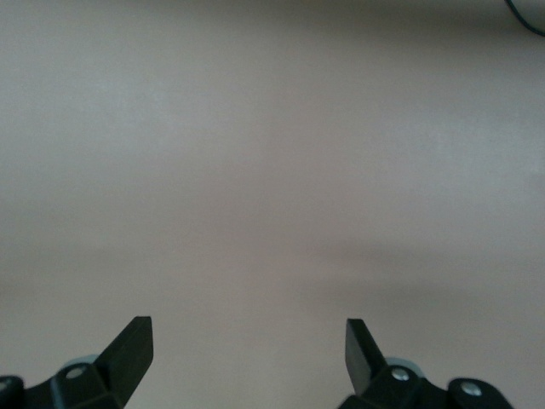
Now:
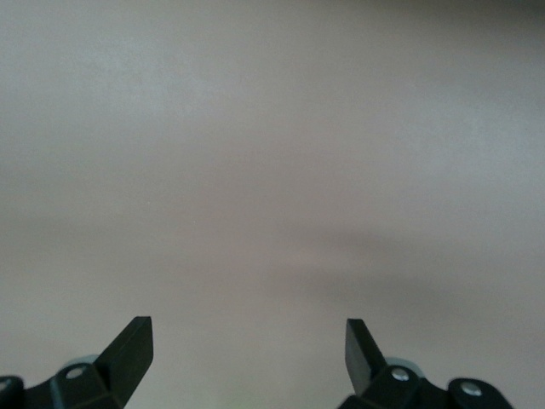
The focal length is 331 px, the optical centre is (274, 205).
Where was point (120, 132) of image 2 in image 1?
[97, 169]
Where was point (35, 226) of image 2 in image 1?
[18, 266]
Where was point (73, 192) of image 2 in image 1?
[54, 230]
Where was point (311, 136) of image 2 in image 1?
[282, 161]
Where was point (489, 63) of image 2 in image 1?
[447, 80]
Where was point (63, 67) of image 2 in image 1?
[40, 112]
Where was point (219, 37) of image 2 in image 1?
[186, 74]
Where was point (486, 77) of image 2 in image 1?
[446, 94]
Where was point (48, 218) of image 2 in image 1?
[31, 257]
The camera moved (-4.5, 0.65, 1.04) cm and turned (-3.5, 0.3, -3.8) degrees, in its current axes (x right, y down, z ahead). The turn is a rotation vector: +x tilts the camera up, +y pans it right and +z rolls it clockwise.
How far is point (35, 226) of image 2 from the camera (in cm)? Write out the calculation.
Match in image 1: (18, 266)
Lens distortion: small
Without the rotation = (18, 266) rotated by (3.5, -0.3, 3.8) degrees = (14, 229)
Parallax in x = 14 - 35 = -21 px
Pixels from centre = 14 - 274 = -260 px
Depth = (focal length · move right - pixels from centre · move ahead) / parallax = (331 · (-4.5) - (-260) · 1.04) / (-21) = (-1489.5 - (-270.4)) / (-21) = -1219.1 / (-21) = 58.1 cm
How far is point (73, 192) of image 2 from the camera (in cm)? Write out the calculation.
Match in image 1: (54, 230)
Lens distortion: small
Without the rotation = (54, 230) rotated by (3.5, -0.3, 3.8) degrees = (51, 195)
Parallax in x = 51 - 73 = -22 px
Pixels from centre = 51 - 274 = -223 px
Depth = (focal length · move right - pixels from centre · move ahead) / parallax = (331 · (-4.5) - (-223) · 1.04) / (-22) = (-1489.5 - (-231.92)) / (-22) = -1257.58 / (-22) = 57.2 cm
